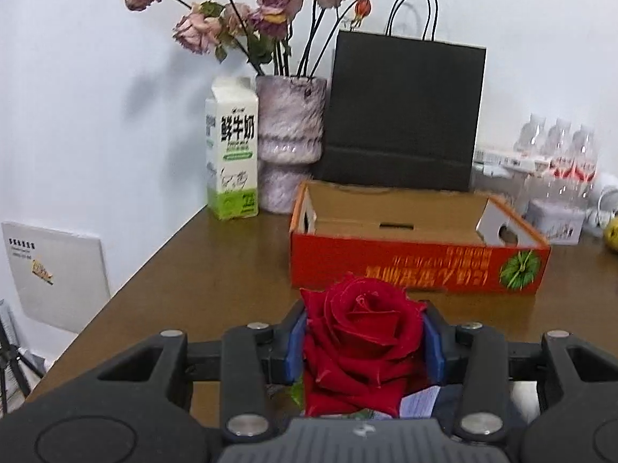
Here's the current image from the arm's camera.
- estimated width of the black paper bag at (x=405, y=111): 10.0 in
- viewer distance to the black paper bag at (x=405, y=111): 25.4 in
- closest to lens, the red rose at (x=362, y=335) or the open red cardboard box at (x=415, y=263): the red rose
- 3D distance between the black paper bag at (x=405, y=111) and the open red cardboard box at (x=415, y=263): 11.5 in
